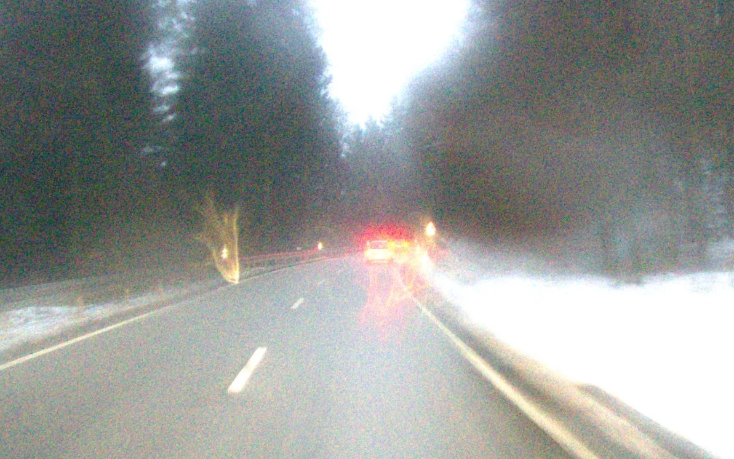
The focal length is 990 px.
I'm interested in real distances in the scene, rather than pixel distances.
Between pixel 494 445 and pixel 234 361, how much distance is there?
562cm

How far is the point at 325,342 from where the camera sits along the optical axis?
50.4 ft

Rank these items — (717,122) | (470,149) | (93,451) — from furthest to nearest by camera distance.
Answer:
(470,149) → (717,122) → (93,451)

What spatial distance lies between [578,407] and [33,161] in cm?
2223

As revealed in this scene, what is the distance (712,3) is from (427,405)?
1751cm

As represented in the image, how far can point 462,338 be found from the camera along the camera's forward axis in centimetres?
1578

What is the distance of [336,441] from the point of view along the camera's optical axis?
7.76m

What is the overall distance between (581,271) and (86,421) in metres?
18.3

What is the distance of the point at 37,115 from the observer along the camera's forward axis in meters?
28.8

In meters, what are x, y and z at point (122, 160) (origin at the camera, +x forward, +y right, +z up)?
(38.95, -9.61, 2.59)

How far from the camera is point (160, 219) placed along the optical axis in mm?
43372

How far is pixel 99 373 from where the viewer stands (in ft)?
36.6

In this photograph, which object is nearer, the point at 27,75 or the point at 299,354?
the point at 299,354

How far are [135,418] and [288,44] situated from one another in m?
54.6

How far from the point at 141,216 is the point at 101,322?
26.1 meters

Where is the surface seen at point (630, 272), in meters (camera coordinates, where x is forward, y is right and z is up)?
(23.69, 6.27, -0.97)

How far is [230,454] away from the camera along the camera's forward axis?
7.09 metres

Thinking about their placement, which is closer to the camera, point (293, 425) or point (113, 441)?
point (113, 441)

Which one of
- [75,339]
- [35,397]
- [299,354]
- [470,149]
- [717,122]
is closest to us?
[35,397]

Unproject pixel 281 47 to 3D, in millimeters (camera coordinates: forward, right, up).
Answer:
(63732, -5487, 11126)

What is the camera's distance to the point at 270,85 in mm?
63742

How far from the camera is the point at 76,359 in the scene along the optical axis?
41.3ft
